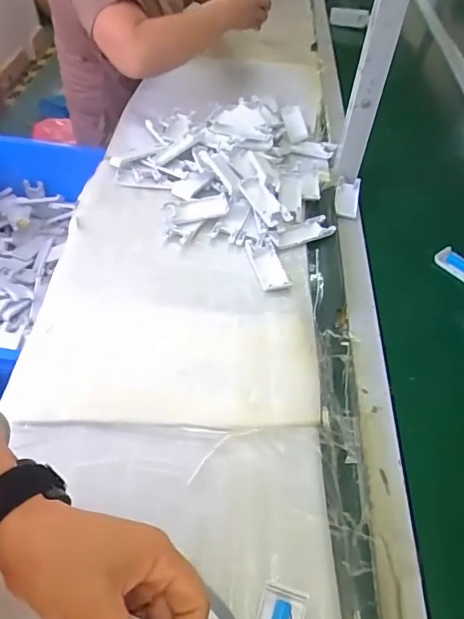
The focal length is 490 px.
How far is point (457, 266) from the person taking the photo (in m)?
0.771

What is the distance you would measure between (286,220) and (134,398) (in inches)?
14.70

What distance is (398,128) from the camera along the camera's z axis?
3.462 ft

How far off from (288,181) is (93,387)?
48.5cm

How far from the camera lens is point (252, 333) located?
622 millimetres

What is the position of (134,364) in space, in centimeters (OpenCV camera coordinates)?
(-11.7, 6.6, 58.7)

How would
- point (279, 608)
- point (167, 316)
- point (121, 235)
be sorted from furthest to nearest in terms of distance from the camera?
point (121, 235), point (167, 316), point (279, 608)

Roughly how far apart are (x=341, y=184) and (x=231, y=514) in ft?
2.000

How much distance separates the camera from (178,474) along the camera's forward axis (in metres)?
0.501

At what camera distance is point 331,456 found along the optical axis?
0.530 meters

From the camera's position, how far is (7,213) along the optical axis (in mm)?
1044

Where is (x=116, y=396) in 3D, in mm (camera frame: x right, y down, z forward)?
(-131, 98, 554)

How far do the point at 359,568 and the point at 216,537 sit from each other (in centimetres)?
13.7

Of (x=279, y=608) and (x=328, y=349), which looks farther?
(x=328, y=349)

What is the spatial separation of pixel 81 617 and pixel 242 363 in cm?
36.9

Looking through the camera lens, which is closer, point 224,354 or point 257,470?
point 257,470

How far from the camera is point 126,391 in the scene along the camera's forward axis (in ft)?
1.837

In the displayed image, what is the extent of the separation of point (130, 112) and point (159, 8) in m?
0.220

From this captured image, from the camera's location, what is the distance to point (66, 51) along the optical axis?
1.045m

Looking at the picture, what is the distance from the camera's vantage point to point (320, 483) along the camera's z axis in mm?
506

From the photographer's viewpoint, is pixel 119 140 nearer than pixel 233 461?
No

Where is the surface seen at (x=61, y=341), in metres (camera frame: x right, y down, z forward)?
(-0.207, 0.039, 0.591)

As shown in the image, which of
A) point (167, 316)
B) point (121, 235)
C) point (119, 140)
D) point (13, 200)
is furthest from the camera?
point (13, 200)
